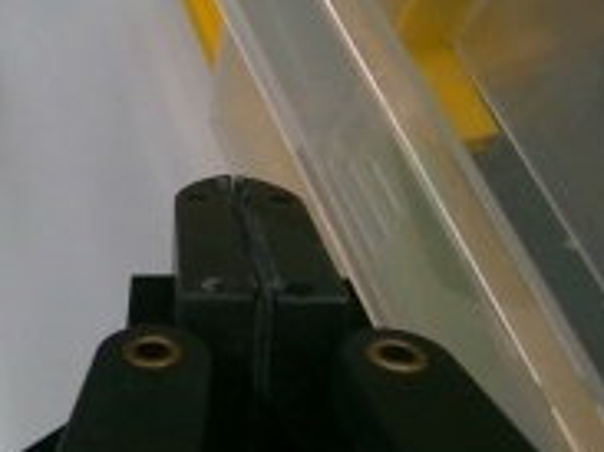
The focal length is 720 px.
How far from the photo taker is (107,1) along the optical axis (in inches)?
12.48

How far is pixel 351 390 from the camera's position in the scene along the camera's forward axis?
75 mm

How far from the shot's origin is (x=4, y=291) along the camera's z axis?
0.256 meters

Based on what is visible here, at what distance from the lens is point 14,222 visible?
0.877 feet

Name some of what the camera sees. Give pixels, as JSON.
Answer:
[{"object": "clear drawer", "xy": [384, 196]}]

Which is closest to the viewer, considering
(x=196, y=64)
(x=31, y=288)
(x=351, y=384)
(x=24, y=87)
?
(x=351, y=384)

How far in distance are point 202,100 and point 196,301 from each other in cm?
23.6

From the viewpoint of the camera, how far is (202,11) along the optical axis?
0.982 feet

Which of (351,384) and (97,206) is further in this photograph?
(97,206)

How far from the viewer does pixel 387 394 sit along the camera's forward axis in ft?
0.240

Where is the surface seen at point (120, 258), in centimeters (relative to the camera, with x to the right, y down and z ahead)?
(-7.0, 1.3, 27.2)

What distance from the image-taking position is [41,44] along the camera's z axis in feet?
0.985

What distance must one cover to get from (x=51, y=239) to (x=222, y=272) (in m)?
0.199

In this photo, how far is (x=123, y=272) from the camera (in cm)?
27.0

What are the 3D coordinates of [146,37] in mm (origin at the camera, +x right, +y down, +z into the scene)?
(-70, -85, 314)

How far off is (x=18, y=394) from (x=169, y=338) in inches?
7.59

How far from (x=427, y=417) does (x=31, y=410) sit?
0.208 metres

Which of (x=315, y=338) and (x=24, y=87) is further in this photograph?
(x=24, y=87)
